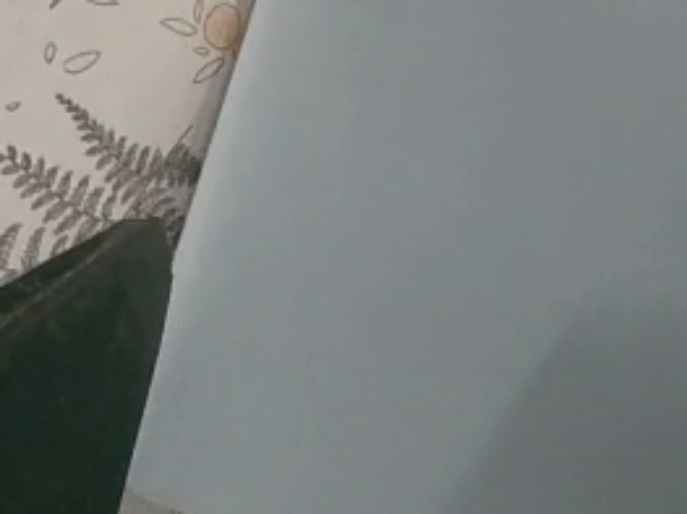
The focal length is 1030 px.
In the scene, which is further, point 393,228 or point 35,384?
point 393,228

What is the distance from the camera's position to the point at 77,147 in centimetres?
26.1

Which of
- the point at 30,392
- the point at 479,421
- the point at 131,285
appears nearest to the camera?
the point at 30,392

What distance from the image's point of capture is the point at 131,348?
0.14 meters

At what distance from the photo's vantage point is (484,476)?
181 mm

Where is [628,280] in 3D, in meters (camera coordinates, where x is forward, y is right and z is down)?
(0.166, 0.047, 0.004)

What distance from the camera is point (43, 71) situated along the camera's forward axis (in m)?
0.25

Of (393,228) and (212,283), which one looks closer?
(393,228)

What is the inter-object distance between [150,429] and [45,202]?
63mm

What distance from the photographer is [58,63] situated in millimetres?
256

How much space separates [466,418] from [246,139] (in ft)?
0.37

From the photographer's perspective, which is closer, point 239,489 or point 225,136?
point 239,489

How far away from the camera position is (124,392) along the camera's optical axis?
0.456ft

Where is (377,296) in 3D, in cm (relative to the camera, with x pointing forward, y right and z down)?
(21.5, 0.7, 0.8)

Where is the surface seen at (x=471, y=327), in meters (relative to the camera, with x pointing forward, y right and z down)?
(0.192, 0.024, 0.013)

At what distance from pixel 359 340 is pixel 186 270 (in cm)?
7.4

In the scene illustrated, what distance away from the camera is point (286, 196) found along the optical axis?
0.25 meters

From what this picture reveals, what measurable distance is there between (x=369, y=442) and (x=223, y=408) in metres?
0.05

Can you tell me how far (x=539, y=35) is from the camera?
0.20 m

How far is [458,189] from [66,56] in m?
0.11

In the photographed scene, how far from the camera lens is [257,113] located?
27.0 cm

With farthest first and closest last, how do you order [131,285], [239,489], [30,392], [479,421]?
[239,489], [479,421], [131,285], [30,392]

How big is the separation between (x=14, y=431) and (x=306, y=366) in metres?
0.12
